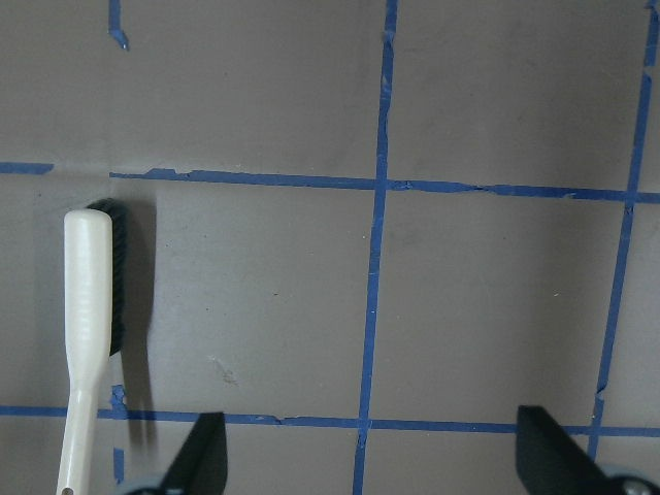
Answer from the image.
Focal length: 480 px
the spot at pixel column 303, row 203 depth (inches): 17.7
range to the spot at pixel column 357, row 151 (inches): 17.4
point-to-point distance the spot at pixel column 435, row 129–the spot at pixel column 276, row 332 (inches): 9.6
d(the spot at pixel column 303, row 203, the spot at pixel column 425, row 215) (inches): 4.5
